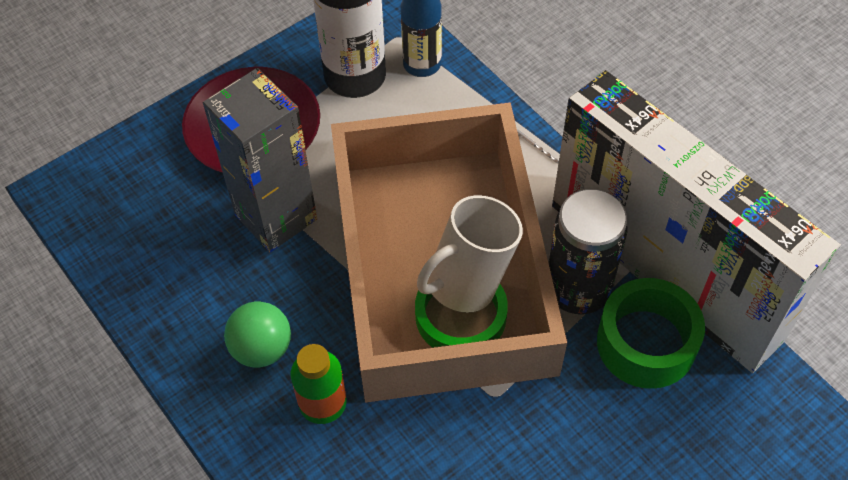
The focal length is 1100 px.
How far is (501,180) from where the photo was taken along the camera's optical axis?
1246mm

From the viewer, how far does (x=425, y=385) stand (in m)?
1.092

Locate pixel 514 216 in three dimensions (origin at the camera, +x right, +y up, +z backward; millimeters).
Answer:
(89, 23, -1080)

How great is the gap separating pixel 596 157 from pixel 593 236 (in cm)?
9.6

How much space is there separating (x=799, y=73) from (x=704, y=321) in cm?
142.0

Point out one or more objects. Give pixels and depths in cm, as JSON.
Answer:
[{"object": "box", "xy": [694, 218], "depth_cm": 102.9}]

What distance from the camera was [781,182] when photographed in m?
2.194

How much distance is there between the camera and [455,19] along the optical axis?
2440 mm

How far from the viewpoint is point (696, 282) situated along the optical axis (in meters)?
1.094

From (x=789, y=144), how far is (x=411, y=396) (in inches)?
55.52

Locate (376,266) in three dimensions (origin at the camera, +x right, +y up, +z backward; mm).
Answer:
(-51, -29, -1188)

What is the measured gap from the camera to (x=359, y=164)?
124.9 cm

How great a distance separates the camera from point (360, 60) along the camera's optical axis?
4.144ft

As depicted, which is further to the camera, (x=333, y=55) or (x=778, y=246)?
(x=333, y=55)

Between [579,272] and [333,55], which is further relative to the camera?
[333,55]

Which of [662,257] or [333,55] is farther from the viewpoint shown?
[333,55]

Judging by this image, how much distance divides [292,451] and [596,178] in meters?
0.410

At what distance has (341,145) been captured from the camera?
118.6 cm
